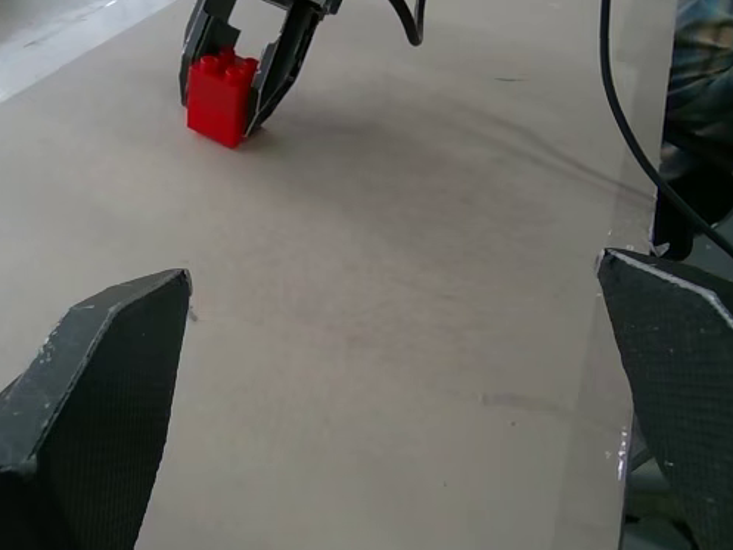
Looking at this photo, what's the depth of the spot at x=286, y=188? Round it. From the viewpoint of this photo, the spot at x=286, y=188 is 12 in away.
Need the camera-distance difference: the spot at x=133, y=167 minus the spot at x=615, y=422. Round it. Subtracting the depth of the spot at x=615, y=422 from that of the spot at x=133, y=167 gives 3 in.
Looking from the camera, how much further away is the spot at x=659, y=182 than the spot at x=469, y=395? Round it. The distance from the camera to the spot at x=659, y=182 exceeds that to the spot at x=469, y=395 by 5 in.
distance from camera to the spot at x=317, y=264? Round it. The distance between the lens and the spot at x=317, y=264 is 10 in.
